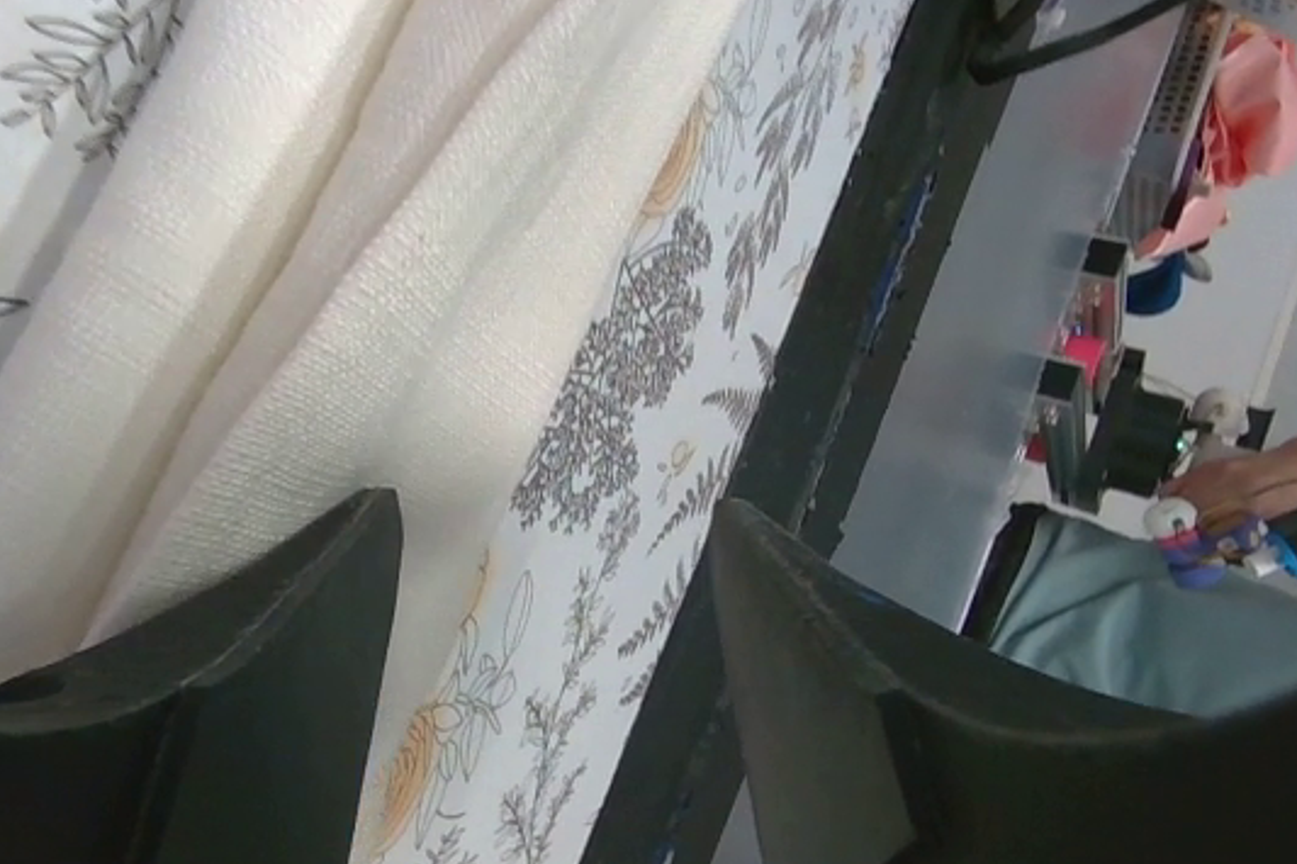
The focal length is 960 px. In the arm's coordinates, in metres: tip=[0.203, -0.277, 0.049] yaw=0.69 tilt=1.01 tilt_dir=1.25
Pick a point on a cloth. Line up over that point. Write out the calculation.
Cloth: at (361, 225)
Spot straight below the gripper: (452, 479)
Gap right in the image ≈ -0.020 m
Gap up in the image ≈ 0.048 m
Image right, in the arm's axes = (cos(yaw), sin(yaw)) = (cos(0.69), sin(0.69)) = (0.771, 0.637)
Image up, in the arm's axes = (-sin(yaw), cos(yaw)) = (-0.637, 0.771)
Move = gap right × image right + gap up × image up = -0.020 × (0.771, 0.637) + 0.048 × (-0.637, 0.771) = (-0.046, 0.024) m
New position = tip + move = (0.203, -0.277) + (-0.046, 0.024) = (0.157, -0.253) m
Distance to move = √((-0.046)² + 0.024²) = 0.052 m
Already lined up (within 0.02 m)? 0.052 ≥ 0.02, so no
